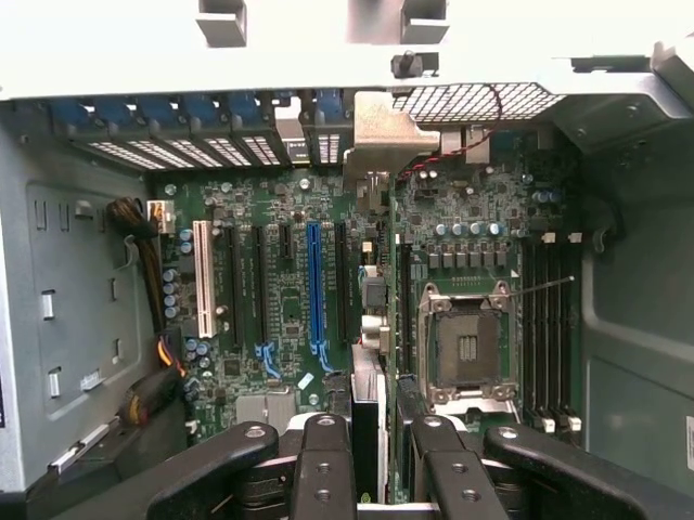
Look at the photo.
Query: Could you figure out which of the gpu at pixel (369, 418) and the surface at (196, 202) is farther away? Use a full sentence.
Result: Ranking the gpu at pixel (369, 418) and the surface at (196, 202) by depth, the farther comes out as the surface at (196, 202).
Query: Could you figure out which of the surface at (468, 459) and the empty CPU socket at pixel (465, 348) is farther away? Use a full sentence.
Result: Ranking the surface at (468, 459) and the empty CPU socket at pixel (465, 348) by depth, the farther comes out as the empty CPU socket at pixel (465, 348).
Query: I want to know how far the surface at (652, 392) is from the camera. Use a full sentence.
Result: The depth of the surface at (652, 392) is 26.5 centimetres.
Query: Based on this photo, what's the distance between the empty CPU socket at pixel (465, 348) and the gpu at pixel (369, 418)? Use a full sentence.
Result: The empty CPU socket at pixel (465, 348) and the gpu at pixel (369, 418) are 21.7 centimetres apart.
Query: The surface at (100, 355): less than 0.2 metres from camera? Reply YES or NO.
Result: NO
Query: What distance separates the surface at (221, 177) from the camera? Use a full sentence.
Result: The surface at (221, 177) lies at roughly 31.8 centimetres from the camera.
